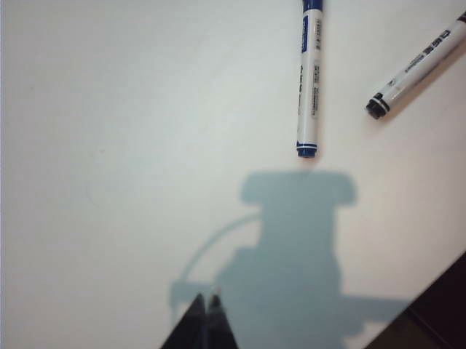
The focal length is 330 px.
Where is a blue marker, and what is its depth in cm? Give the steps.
Location: (308, 112)
Edge pixels: (301, 78), (319, 79)
Size in pixels = √((319 - 301)² + (79 - 78)²) = 18 px
Real size ≈ 1.4 cm
Depth = focal length · real size / size in pixels = 330 · 1.4 / 18 = 25.7 cm
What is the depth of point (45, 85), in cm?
35.3
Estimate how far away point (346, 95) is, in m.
0.254
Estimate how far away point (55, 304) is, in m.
0.325
